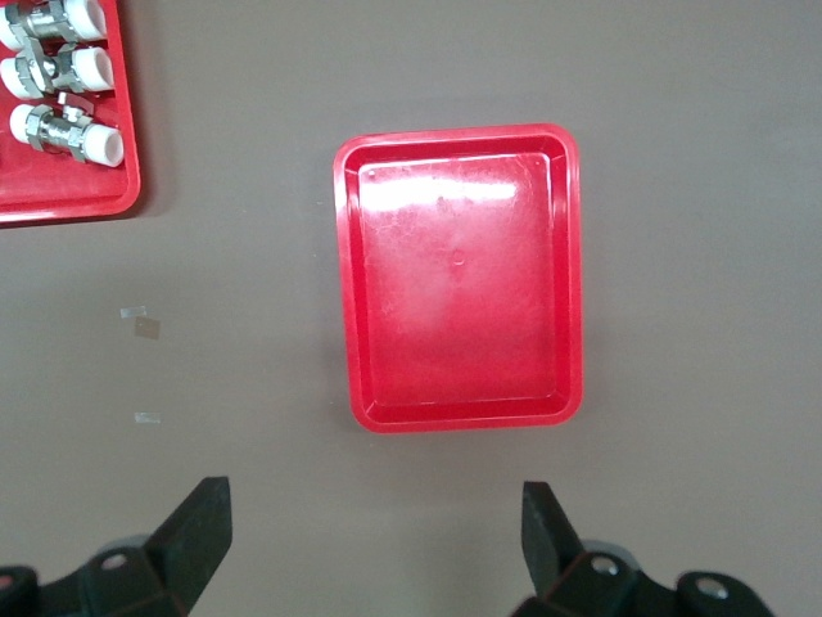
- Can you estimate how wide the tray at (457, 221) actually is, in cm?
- 26.0 cm
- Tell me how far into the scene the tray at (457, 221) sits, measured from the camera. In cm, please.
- 56.4 cm
